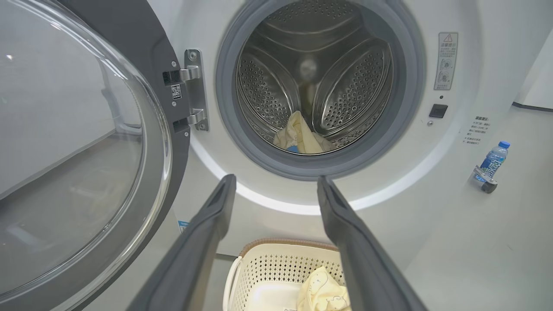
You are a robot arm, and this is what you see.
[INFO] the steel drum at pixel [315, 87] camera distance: 0.666 meters.
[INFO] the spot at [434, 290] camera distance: 0.531 meters.
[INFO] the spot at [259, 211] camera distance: 0.441 meters.
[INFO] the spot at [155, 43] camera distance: 0.260 meters.
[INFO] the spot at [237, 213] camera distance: 0.446 meters.
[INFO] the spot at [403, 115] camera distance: 0.334 meters.
